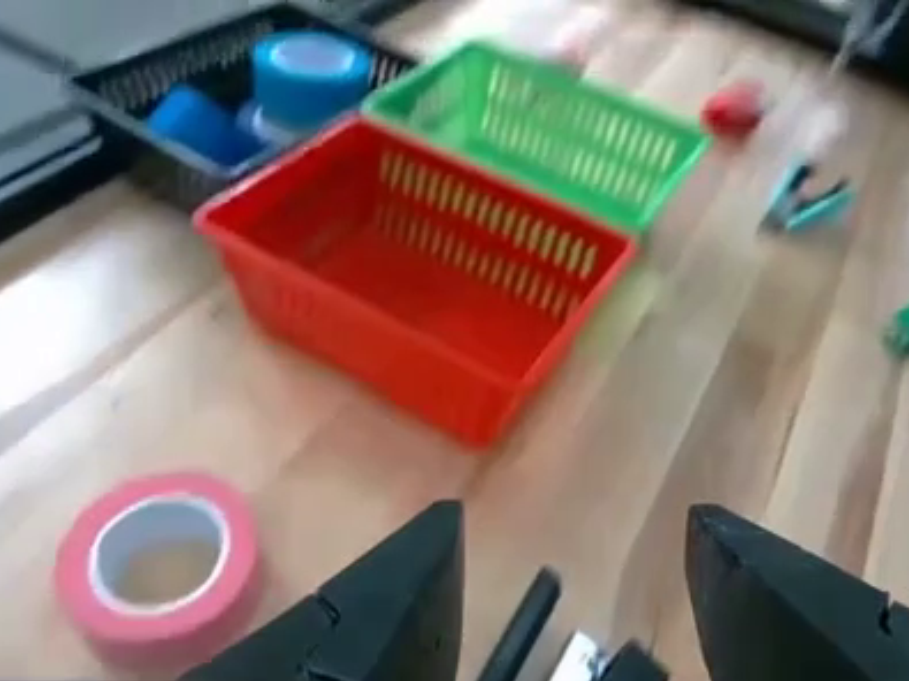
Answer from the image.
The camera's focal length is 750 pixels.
From the wrist camera's view, on which side of the gripper, left or right, could another object sit while sharing the pink tape roll's side?
left
On a round trip from its current spot to the pink tape roll and back, does the gripper's outbound leg head left in the camera view?
yes
